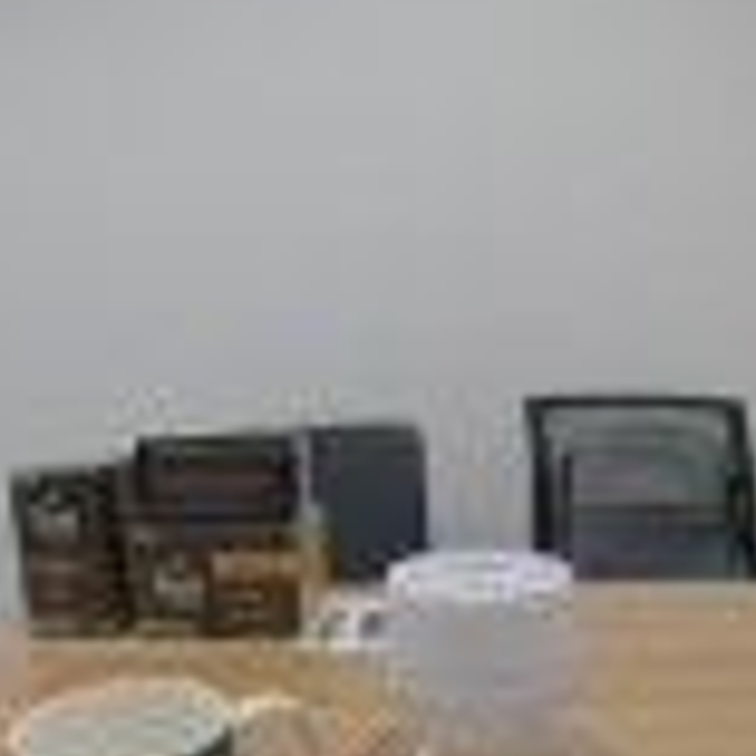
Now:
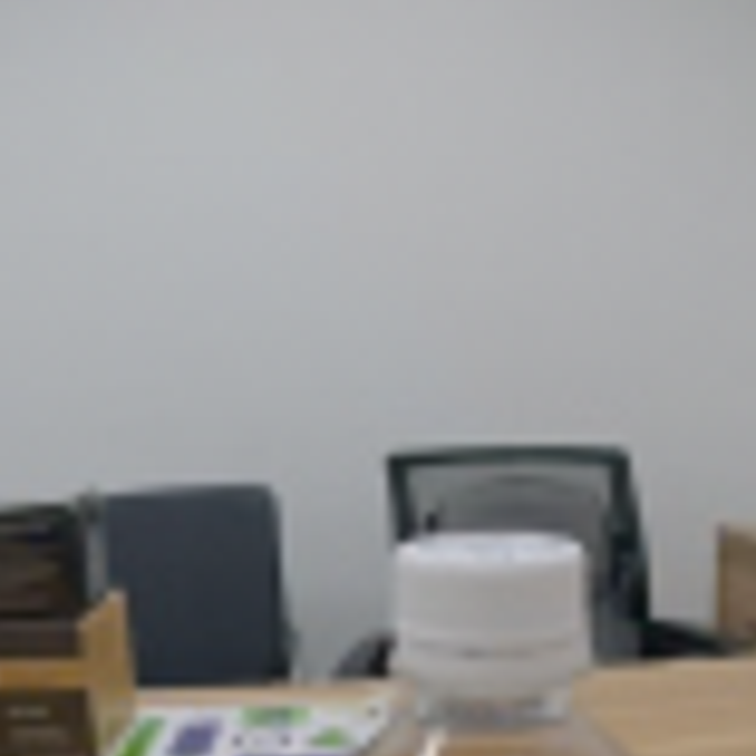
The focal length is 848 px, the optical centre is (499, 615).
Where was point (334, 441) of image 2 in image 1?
[475, 380]
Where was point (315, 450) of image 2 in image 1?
[457, 389]
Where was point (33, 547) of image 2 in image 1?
[257, 464]
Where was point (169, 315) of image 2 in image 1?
[320, 266]
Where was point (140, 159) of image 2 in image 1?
[287, 122]
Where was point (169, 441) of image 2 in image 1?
[320, 381]
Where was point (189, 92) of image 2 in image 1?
[330, 60]
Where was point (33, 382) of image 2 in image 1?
[190, 326]
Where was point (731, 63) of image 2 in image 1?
out of view
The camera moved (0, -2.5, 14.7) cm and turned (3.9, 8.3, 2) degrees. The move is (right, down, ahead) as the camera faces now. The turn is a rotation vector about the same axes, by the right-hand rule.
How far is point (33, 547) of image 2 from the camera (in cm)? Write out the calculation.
Same point in image 1: (257, 464)
Lens distortion: too large to triangulate
Estimated depth ≈ 44.7 cm
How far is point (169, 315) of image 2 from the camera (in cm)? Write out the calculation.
Same point in image 1: (320, 266)
Lens distortion: too large to triangulate
Estimated depth ≈ 156.1 cm
